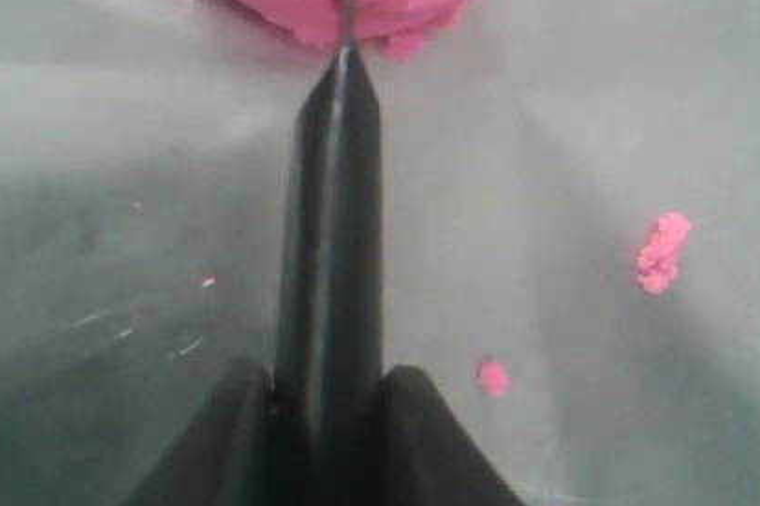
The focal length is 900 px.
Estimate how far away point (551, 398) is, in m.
0.167
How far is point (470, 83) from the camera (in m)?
0.167
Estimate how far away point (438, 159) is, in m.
0.165
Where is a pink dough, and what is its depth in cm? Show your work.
Location: (663, 245)
Opposite edges: (650, 293), (672, 214)
Apparent span = sqrt((672 - 650)^2 + (293 - 214)^2) = 82 px
Actual span ≈ 1.6 cm
Depth = focal length * actual span / apparent span = 900 * 1.6 / 82 = 17.6 cm
